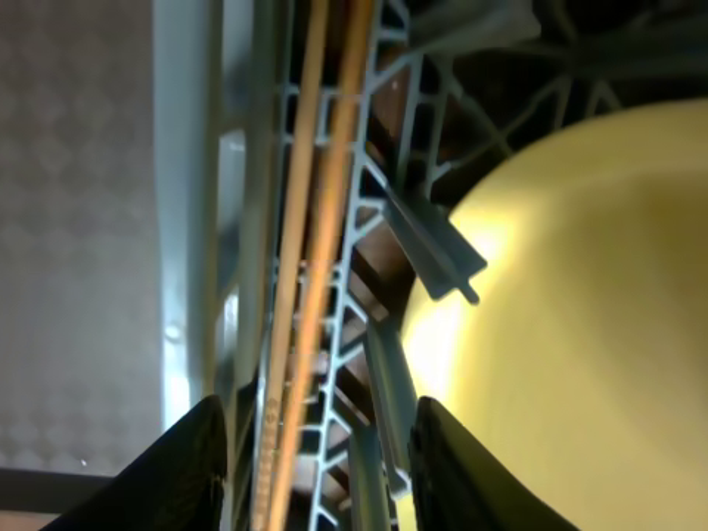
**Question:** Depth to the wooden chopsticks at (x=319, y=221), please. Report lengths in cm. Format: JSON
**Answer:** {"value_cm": 17.4}

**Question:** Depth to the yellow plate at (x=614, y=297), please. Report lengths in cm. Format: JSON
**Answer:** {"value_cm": 19.4}

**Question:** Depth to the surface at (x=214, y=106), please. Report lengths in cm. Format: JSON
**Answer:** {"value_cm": 8.2}

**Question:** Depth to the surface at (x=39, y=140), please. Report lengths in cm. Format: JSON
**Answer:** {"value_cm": 16.7}

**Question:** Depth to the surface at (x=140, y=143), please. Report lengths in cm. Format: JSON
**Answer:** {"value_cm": 17.0}

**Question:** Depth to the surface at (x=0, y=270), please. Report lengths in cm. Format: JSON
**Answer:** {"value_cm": 18.4}

